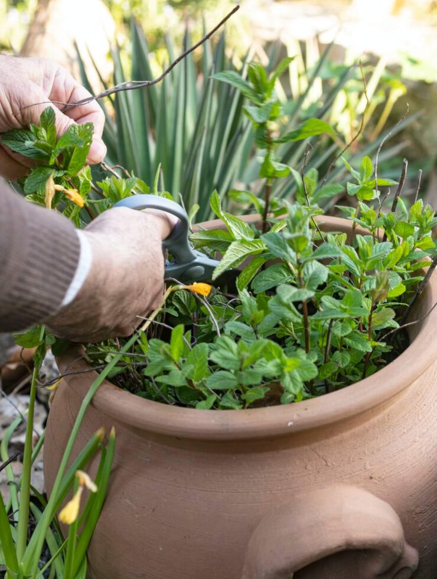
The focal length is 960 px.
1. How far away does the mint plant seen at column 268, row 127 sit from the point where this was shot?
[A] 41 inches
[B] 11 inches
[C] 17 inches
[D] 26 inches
[D] 26 inches
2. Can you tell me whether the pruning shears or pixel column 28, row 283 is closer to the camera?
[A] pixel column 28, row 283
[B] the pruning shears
[A] pixel column 28, row 283
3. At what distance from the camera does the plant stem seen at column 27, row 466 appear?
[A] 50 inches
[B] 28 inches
[B] 28 inches
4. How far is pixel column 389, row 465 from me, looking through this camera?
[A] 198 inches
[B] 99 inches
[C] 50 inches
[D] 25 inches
[D] 25 inches
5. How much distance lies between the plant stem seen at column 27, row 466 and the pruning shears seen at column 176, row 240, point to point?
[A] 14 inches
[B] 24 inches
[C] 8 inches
[C] 8 inches
